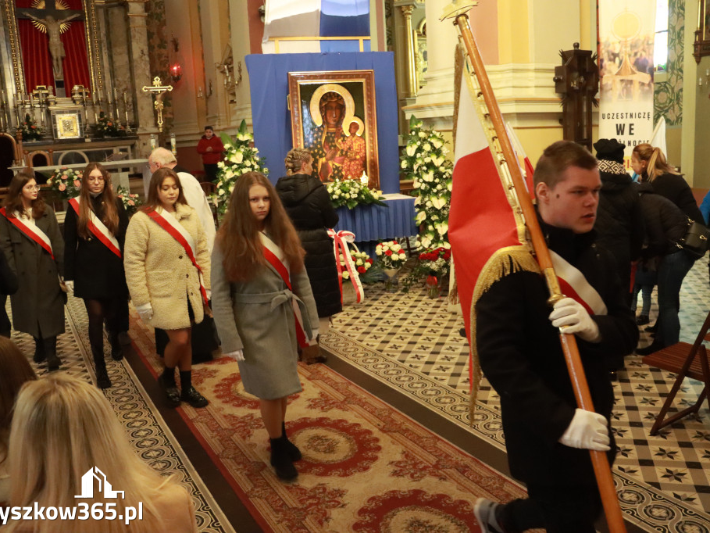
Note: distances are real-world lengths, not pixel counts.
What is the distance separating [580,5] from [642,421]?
6.02m

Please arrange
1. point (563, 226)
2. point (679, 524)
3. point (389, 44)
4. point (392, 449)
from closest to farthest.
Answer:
point (563, 226) → point (679, 524) → point (392, 449) → point (389, 44)

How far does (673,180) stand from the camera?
17.4 ft

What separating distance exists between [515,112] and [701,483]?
532 centimetres

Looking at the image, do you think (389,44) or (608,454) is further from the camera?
(389,44)

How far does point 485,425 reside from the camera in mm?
4314

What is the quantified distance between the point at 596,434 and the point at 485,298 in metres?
0.53

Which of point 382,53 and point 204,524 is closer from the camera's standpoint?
point 204,524

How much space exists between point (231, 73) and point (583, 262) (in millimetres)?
14824

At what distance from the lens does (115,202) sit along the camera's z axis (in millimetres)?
5475

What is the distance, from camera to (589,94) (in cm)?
802

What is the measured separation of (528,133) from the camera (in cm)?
811

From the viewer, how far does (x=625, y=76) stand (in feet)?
23.5

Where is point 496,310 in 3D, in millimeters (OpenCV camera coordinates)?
(447, 139, 2170)

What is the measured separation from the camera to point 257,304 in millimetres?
3693

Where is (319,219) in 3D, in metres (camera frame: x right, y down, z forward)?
(-0.32, -0.42, 6.10)

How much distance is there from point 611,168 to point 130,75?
1703 centimetres

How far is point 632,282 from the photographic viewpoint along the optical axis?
18.2 feet

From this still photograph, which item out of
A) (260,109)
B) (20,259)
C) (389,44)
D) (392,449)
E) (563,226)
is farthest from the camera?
(389,44)

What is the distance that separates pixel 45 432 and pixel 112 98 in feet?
61.5

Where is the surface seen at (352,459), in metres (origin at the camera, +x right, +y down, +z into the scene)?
(-0.01, 1.11, 3.98)

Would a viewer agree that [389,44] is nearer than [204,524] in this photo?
No

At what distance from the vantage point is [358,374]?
17.8 ft
